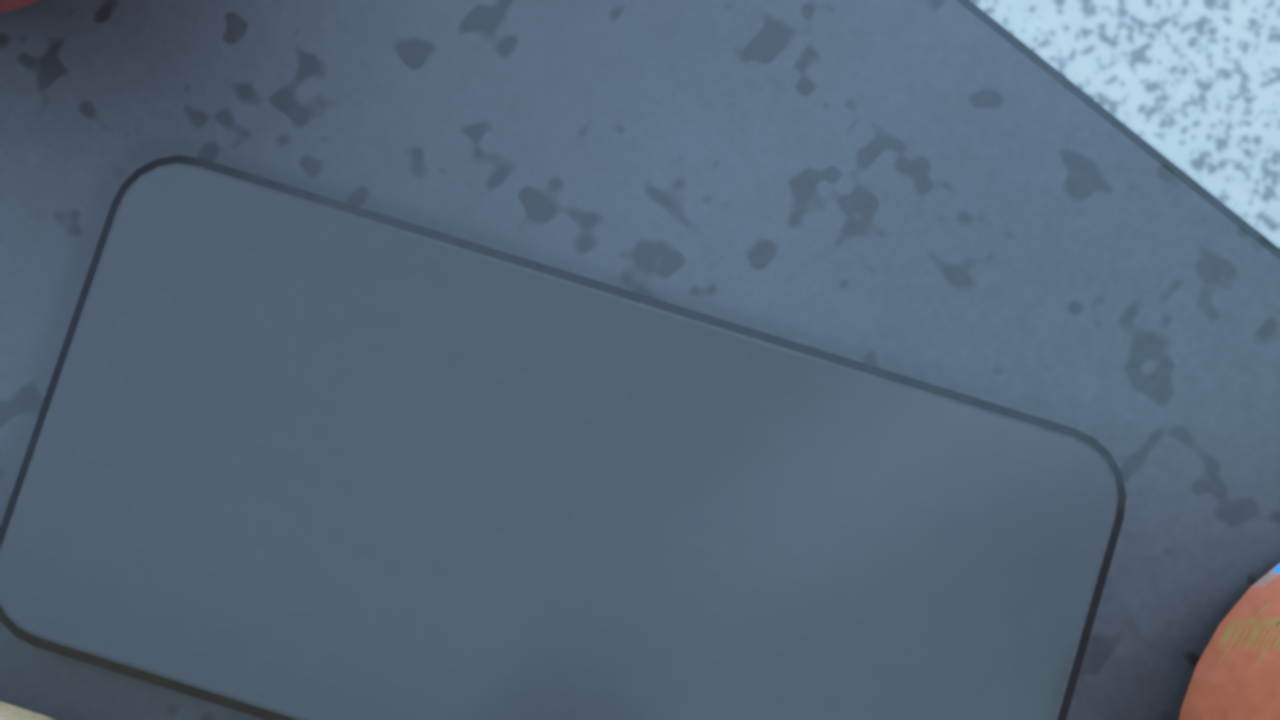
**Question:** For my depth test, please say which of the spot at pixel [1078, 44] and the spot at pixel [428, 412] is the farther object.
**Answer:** the spot at pixel [1078, 44]

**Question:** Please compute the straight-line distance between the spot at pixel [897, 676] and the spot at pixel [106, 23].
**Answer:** 6.0 inches

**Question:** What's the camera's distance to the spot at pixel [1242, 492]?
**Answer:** 13.4 inches

